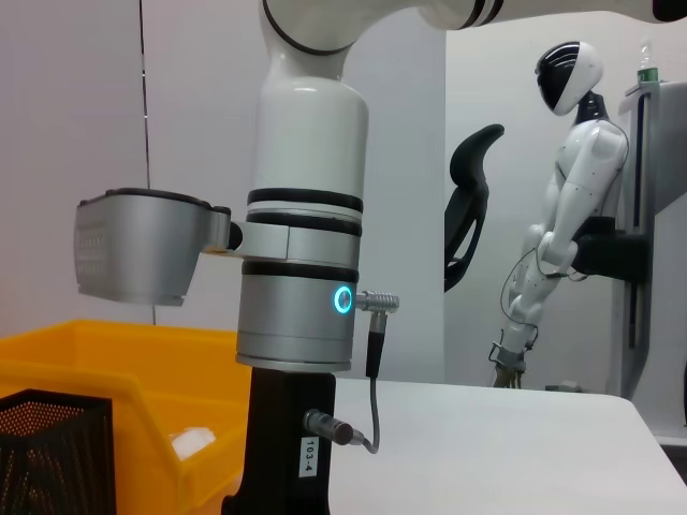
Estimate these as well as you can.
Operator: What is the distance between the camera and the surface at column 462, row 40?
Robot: 2.37 m
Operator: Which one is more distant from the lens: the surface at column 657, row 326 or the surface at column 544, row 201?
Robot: the surface at column 544, row 201
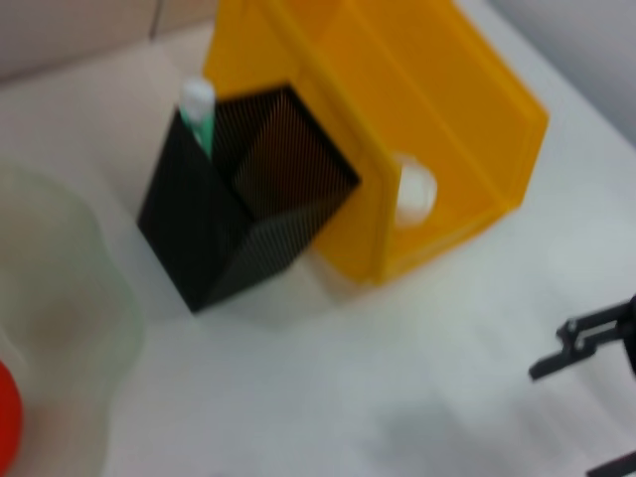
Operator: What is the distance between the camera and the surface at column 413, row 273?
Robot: 0.43 m
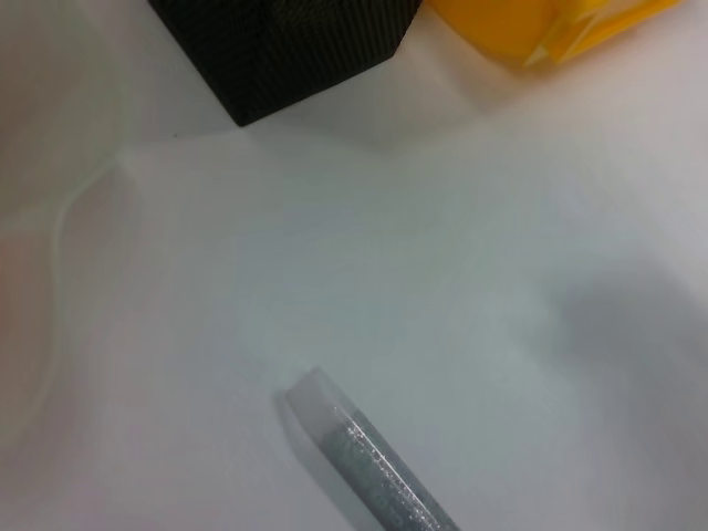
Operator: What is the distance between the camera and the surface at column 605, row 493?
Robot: 0.22 m
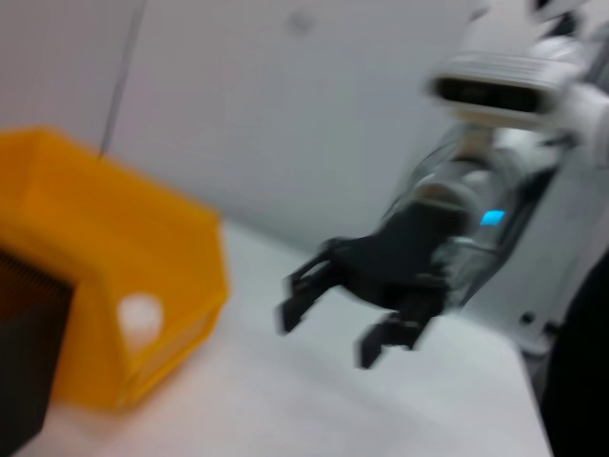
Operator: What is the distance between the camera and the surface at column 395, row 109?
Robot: 0.75 m
